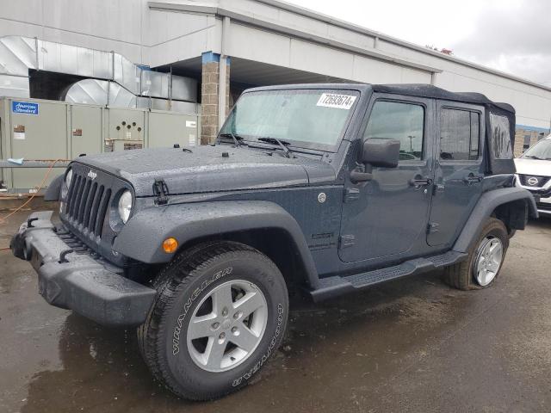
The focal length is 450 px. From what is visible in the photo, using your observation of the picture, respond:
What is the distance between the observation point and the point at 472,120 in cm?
446

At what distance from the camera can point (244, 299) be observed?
2785 mm

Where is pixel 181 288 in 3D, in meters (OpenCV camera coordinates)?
(-0.52, 0.45, 2.47)

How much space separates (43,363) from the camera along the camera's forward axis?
3.07m

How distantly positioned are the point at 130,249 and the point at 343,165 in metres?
1.61

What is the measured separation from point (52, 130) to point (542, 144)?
33.9ft

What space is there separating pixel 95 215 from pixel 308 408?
1818 mm

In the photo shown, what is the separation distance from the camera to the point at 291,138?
141 inches

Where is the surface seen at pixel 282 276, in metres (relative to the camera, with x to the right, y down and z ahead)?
(0.05, 0.47, 3.05)

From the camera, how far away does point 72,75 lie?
11.2 m

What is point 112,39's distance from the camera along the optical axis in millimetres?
11773

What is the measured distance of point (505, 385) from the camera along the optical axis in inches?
121

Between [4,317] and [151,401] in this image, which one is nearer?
[151,401]

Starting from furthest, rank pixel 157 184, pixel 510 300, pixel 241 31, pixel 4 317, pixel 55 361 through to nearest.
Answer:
pixel 241 31, pixel 510 300, pixel 4 317, pixel 55 361, pixel 157 184

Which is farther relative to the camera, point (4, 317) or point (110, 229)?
point (4, 317)

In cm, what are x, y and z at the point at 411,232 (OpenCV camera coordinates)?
(118, 23, 391)

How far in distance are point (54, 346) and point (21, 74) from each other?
882 cm

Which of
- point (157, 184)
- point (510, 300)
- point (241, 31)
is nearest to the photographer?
point (157, 184)

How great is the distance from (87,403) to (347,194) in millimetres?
2153

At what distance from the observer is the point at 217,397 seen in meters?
2.74

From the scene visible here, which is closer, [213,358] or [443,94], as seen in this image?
[213,358]

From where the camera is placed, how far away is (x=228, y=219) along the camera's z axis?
8.50ft

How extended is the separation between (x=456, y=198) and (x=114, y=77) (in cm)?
990
